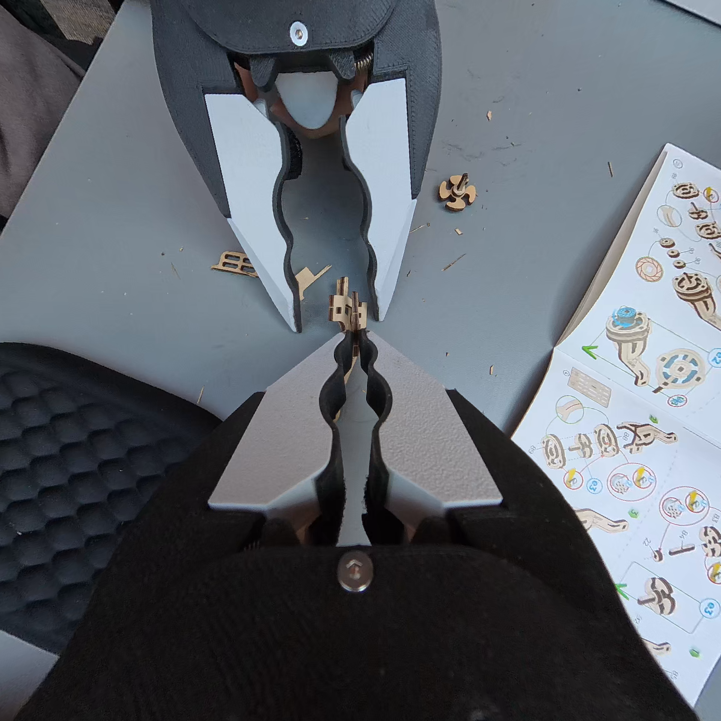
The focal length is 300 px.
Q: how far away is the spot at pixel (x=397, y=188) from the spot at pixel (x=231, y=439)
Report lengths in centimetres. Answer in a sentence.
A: The straight-line distance between the spot at pixel (x=231, y=439) and the spot at pixel (x=397, y=188) is 11.8 cm.
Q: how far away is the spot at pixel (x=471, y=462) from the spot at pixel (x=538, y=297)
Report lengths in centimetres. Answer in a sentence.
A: The straight-line distance between the spot at pixel (x=538, y=297) and the spot at pixel (x=471, y=462) is 14.6 cm.
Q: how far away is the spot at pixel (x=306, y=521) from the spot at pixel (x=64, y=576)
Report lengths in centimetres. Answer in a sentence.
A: The straight-line distance between the spot at pixel (x=64, y=576) and the spot at pixel (x=306, y=521) is 16.0 cm.
